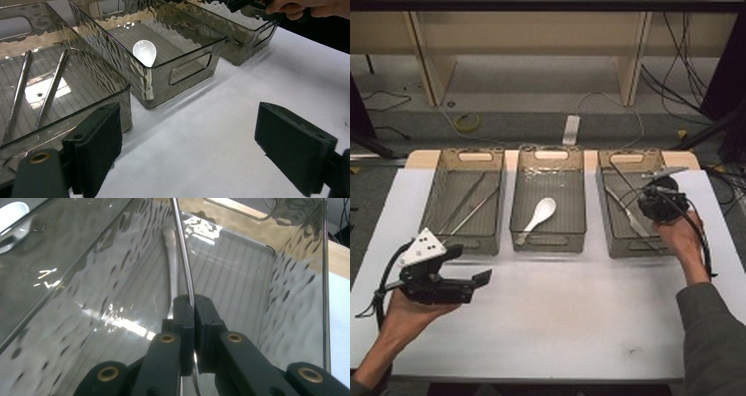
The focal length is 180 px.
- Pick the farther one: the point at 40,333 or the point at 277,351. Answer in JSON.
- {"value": "point at 277,351"}
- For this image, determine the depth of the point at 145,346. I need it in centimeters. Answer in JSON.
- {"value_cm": 16.4}
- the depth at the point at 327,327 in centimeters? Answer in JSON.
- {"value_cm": 10.5}
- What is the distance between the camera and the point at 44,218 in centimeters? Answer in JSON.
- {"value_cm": 13.0}
